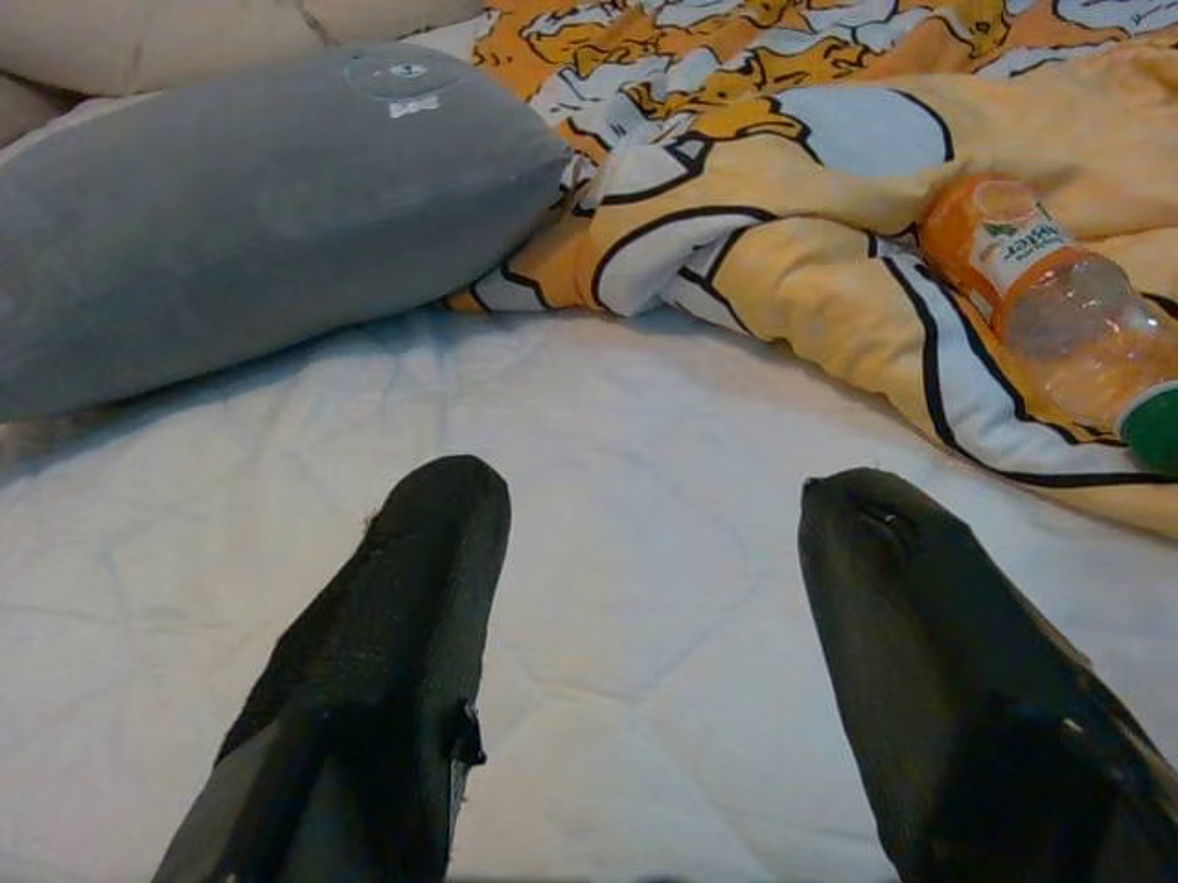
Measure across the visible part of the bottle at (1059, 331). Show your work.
Actual span ≈ 5.4 cm
Endpoints: (1024, 367), (1121, 269)
Span in the image = √((1121 - 1024)² + (367 - 269)²) = 138 px
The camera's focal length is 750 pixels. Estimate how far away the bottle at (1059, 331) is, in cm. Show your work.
Distance from the camera = focal length × actual span / span in the image = 750 × 5.4 / 138 = 29.3 cm
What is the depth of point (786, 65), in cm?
65.5
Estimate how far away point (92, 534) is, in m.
0.39
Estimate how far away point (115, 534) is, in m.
0.38
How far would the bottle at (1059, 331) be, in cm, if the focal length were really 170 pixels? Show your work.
Distance from the camera = focal length × actual span / span in the image = 170 × 5.4 / 138 = 6.7 cm
